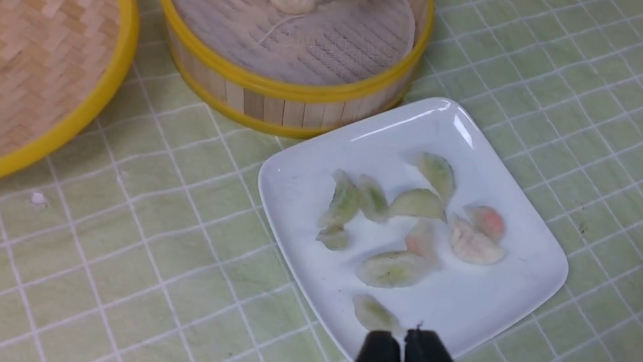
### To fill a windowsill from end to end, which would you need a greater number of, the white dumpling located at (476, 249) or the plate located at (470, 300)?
the white dumpling

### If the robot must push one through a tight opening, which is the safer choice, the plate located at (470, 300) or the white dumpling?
the white dumpling

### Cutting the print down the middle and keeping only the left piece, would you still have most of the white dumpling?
no

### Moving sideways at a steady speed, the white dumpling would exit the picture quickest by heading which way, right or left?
right

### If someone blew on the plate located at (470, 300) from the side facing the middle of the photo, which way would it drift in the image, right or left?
right

